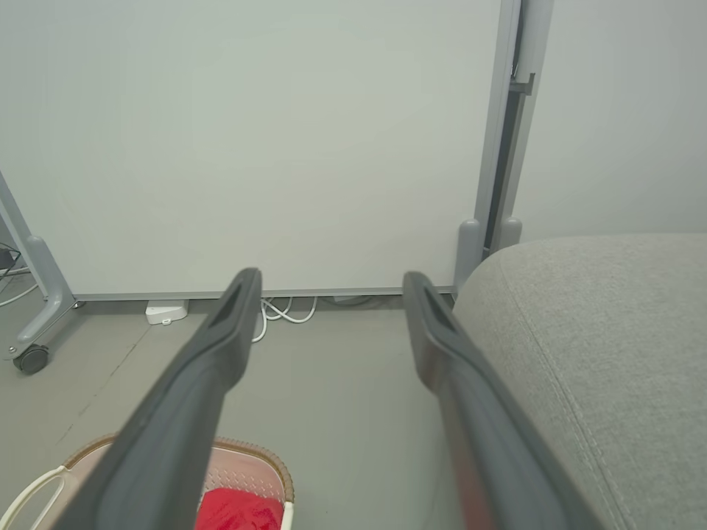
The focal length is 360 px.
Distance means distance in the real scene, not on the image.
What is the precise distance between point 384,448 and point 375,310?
352 mm

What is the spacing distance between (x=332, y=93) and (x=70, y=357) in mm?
814

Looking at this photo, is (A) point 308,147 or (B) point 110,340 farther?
(B) point 110,340

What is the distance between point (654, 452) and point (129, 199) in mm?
855

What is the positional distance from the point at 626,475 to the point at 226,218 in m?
0.715

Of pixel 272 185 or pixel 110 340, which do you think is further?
pixel 110 340

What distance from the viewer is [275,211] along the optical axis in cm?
73.4

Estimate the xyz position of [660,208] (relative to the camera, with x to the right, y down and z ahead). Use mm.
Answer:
(601, -111, 716)

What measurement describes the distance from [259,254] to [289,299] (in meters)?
0.183

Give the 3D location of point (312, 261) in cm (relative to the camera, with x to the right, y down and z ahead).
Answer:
(-9.2, -0.8, 79.5)

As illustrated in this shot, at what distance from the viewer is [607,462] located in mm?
221

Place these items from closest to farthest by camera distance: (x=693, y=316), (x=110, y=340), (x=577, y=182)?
1. (x=693, y=316)
2. (x=577, y=182)
3. (x=110, y=340)

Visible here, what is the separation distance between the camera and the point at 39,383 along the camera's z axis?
2.367ft

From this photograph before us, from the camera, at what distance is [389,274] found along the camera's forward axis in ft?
2.656

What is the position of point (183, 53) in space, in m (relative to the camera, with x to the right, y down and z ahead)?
(-0.285, -0.356, 0.582)

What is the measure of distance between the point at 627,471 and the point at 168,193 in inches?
30.85

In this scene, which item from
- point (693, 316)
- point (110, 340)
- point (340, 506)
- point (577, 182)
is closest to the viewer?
point (693, 316)

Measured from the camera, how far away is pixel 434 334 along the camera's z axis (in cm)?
8.0

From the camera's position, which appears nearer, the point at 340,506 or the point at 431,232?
the point at 340,506

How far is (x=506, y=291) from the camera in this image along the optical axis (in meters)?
0.389

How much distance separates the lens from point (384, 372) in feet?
2.393

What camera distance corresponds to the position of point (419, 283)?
0.321 ft

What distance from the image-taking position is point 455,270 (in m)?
0.802
